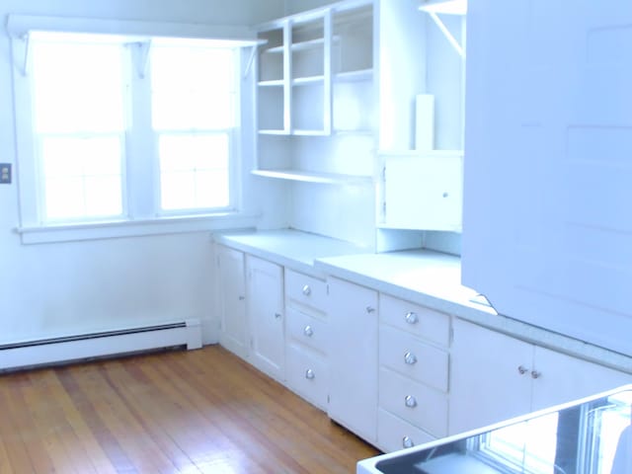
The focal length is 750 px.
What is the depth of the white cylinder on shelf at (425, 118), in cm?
379.7
